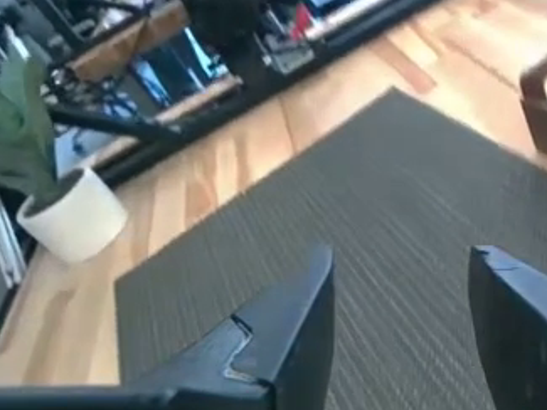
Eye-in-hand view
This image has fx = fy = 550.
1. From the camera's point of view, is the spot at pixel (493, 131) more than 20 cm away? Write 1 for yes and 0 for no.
1
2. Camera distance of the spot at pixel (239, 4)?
The camera is 56.0 cm from the spot at pixel (239, 4).
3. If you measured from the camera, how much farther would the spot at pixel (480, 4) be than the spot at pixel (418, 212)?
20.9 cm.
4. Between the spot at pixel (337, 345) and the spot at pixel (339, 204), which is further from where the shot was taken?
The spot at pixel (339, 204), by depth.
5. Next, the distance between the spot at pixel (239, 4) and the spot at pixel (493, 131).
Around 28.7 cm.
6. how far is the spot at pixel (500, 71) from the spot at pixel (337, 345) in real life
Estimated: 31.5 cm.
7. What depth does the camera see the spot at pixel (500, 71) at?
It's roughly 50.2 cm from the lens.
